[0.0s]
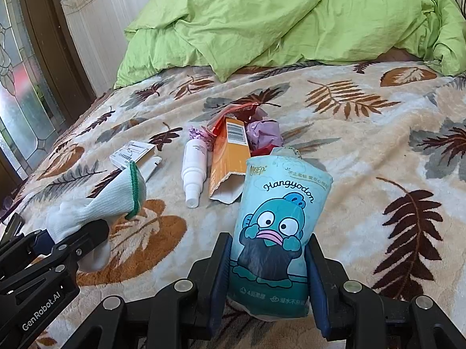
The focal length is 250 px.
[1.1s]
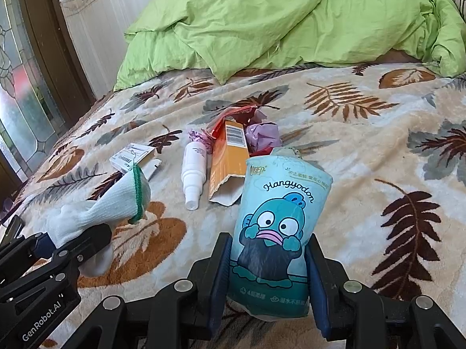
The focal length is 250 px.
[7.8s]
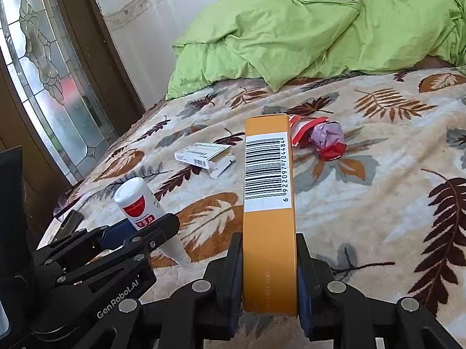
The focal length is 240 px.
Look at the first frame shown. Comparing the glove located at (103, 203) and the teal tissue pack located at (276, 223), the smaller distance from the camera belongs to the teal tissue pack.
